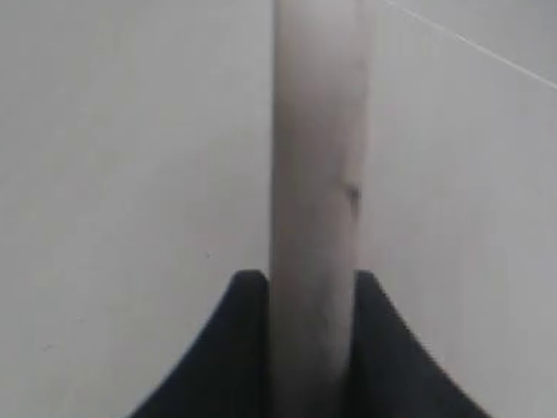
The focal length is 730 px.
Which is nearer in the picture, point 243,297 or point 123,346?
point 243,297

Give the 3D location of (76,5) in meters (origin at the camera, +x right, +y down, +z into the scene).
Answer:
(-0.130, -0.131, 0.464)

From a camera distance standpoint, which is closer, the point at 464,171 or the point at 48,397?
the point at 48,397

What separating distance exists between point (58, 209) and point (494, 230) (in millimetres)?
268

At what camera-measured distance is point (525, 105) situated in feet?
2.02

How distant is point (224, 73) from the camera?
474mm

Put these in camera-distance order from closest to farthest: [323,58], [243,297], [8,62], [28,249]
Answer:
[323,58] → [243,297] → [28,249] → [8,62]

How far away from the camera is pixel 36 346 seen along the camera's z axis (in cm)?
28.9

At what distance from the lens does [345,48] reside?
0.252 ft

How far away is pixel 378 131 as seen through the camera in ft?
1.63

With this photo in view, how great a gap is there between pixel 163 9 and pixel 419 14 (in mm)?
281

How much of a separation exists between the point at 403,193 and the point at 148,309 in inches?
7.71

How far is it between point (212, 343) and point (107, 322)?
0.729 ft

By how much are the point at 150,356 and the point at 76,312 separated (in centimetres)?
3.5

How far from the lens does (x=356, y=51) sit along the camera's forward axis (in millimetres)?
77

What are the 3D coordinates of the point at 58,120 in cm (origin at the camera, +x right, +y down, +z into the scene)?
(-11.4, -4.6, 38.1)

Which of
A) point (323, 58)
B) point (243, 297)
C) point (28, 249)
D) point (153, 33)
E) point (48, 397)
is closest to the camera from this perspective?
point (323, 58)

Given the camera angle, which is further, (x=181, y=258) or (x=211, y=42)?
(x=211, y=42)

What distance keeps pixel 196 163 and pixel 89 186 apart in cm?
6.4

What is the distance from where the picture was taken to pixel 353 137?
0.267 feet

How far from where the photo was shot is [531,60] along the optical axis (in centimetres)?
70.0

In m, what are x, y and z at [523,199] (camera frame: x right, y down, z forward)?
(0.170, -0.007, 0.506)

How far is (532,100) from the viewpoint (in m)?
0.63
